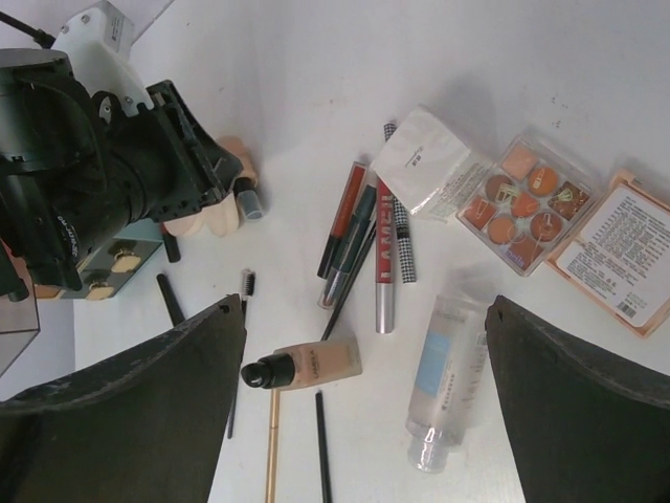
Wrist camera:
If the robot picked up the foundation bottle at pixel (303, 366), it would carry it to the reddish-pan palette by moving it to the right in the frame.
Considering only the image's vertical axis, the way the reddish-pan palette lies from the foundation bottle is up.
